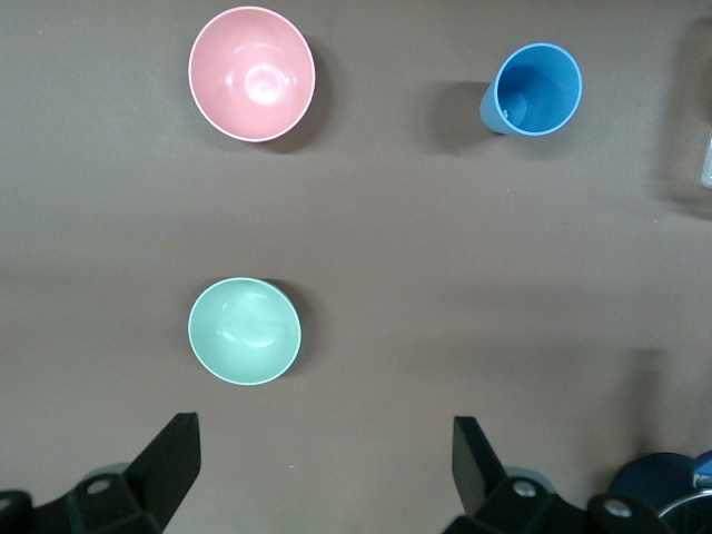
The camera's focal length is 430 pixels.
### For my lab report, what is the width of the green bowl at column 245, row 330, in metres? Answer in JSON.
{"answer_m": 0.135}

### Depth estimate for the pink bowl at column 251, row 73, please. I need it in metres. Answer in JSON.
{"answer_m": 0.497}

### Which one's further back, the green bowl at column 245, row 330 or the blue cup? Answer in JSON.
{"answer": "green bowl"}

### If you measured straight from the pink bowl at column 251, row 73 to the blue cup at column 534, row 89 with a ruler, what would you get, in metres? Answer in JSON.
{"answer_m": 0.322}

